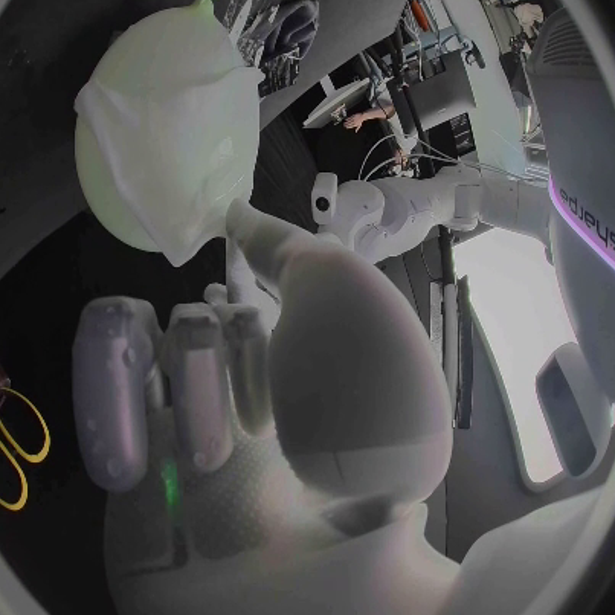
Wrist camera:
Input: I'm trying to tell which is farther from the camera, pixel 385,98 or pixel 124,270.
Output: Pixel 385,98.
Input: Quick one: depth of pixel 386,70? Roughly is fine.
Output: Roughly 53 centimeters.
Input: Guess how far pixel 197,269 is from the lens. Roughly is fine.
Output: Roughly 69 centimeters.
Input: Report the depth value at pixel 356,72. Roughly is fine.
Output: Roughly 113 centimeters.
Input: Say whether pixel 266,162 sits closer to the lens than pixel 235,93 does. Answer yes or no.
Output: No.
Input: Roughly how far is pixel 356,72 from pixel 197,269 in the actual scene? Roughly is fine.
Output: Roughly 160 centimeters.
